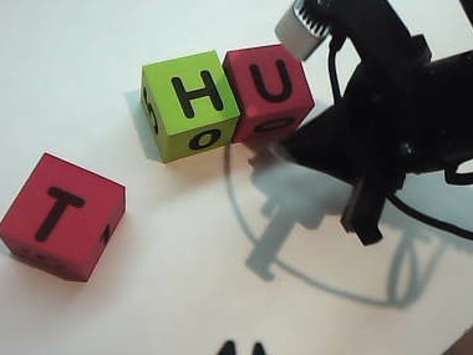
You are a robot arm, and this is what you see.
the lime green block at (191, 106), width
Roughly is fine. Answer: 6 cm
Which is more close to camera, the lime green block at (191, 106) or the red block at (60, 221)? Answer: the red block
